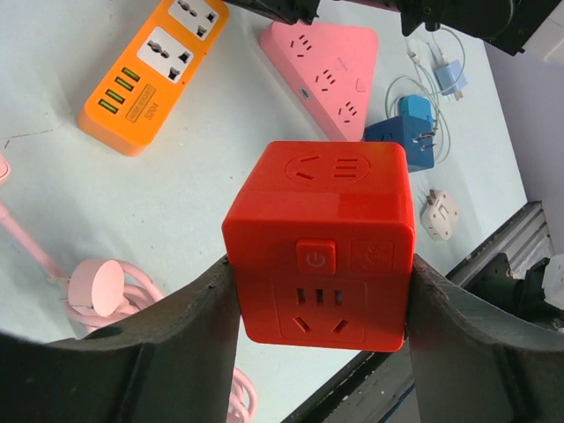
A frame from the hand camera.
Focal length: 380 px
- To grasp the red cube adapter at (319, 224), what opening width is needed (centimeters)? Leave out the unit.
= 5.8
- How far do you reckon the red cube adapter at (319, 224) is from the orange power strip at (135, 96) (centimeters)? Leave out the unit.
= 23.9
